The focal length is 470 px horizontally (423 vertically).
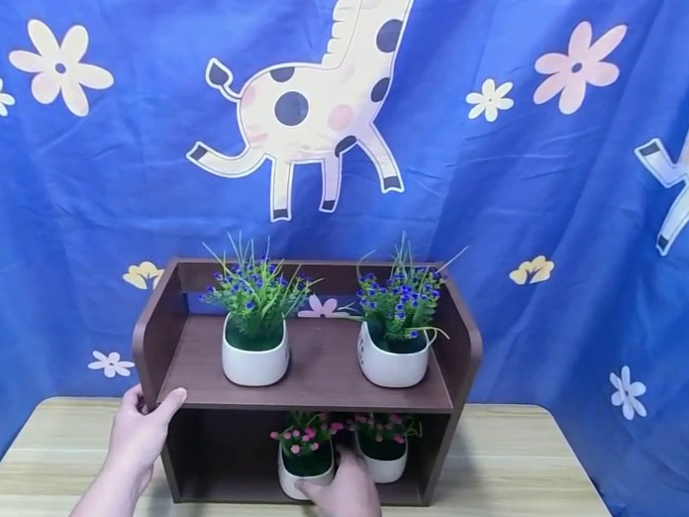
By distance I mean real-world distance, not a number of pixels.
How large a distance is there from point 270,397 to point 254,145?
1.160ft

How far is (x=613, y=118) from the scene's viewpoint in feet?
2.14

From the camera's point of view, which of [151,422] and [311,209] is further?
[311,209]

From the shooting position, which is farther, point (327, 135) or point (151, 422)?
point (327, 135)

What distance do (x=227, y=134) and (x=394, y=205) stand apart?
256 mm

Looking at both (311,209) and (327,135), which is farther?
(311,209)

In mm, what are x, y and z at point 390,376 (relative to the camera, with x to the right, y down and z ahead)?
(59, 171, 612)

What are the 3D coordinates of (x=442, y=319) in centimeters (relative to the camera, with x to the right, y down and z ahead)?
(13.4, 9.3, 65.7)

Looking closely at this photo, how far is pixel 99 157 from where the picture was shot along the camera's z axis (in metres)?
0.56

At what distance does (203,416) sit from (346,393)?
321mm

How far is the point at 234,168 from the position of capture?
599mm

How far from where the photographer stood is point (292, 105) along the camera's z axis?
1.835ft

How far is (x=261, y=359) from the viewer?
0.58 metres

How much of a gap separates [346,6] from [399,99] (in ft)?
0.45

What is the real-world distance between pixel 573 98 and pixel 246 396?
1.893 feet

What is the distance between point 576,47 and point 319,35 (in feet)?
0.98

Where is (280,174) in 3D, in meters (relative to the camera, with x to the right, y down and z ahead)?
(-0.084, -0.120, 0.606)

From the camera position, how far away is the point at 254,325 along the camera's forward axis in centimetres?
57.5

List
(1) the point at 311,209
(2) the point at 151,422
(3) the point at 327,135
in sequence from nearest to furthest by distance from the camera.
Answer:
(2) the point at 151,422 < (3) the point at 327,135 < (1) the point at 311,209

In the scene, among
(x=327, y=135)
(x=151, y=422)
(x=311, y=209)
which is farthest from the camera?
(x=311, y=209)

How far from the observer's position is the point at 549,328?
2.816 feet

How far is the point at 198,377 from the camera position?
0.59 metres

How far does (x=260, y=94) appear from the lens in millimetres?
549
